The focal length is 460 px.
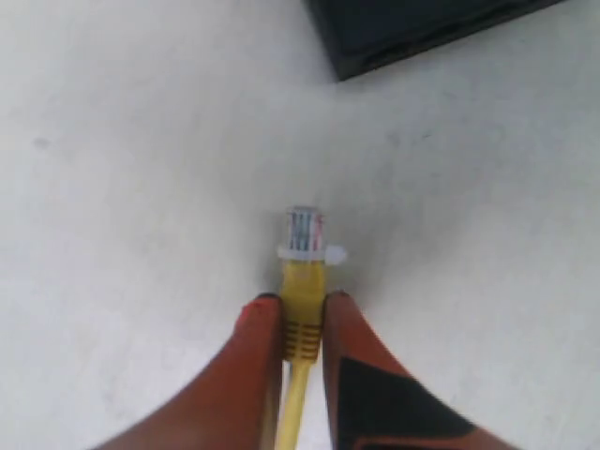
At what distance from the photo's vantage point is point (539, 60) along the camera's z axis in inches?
5.13

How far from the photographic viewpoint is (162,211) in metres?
0.136

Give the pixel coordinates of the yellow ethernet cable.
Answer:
[302, 322]

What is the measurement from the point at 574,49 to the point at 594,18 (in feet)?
0.033

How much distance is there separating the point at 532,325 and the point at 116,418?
12.5 cm

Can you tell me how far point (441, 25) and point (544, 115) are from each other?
0.042 meters

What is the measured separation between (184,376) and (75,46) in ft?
0.332

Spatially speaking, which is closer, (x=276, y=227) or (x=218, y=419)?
(x=218, y=419)

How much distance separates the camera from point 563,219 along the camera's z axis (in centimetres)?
13.2

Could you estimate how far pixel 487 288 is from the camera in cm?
13.4

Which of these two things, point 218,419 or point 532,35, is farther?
point 532,35

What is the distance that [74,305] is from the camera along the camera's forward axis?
0.138m

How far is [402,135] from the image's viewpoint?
0.435 feet

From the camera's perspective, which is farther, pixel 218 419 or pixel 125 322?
pixel 125 322

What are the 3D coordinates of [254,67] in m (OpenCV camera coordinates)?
(-0.013, -0.039, 0.133)

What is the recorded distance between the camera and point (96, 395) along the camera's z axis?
13.9 cm

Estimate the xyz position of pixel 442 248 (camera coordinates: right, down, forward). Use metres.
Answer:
(0.042, 0.013, 0.134)

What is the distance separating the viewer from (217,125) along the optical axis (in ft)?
0.440

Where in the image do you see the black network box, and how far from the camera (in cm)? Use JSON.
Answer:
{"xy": [412, 26], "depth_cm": 11.4}
